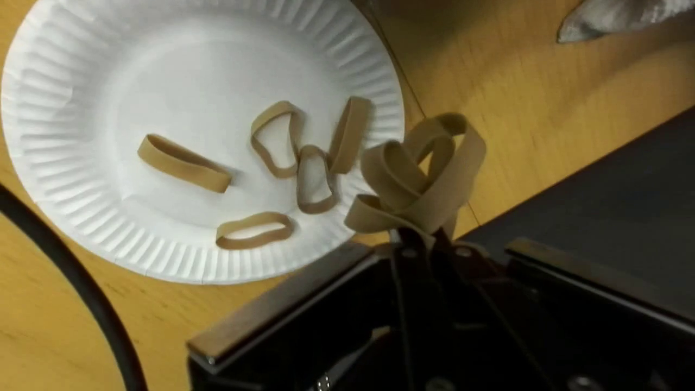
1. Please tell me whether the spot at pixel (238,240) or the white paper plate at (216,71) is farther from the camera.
The spot at pixel (238,240) is deeper.
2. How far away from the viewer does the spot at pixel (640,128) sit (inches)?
12.5 inches from the camera.
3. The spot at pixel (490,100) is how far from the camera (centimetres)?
Looks like 27.3 centimetres.
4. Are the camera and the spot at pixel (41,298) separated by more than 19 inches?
nope
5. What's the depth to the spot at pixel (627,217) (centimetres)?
About 32.8 centimetres from the camera.
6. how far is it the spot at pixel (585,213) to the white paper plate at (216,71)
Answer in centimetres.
It comes to 31.1 centimetres.
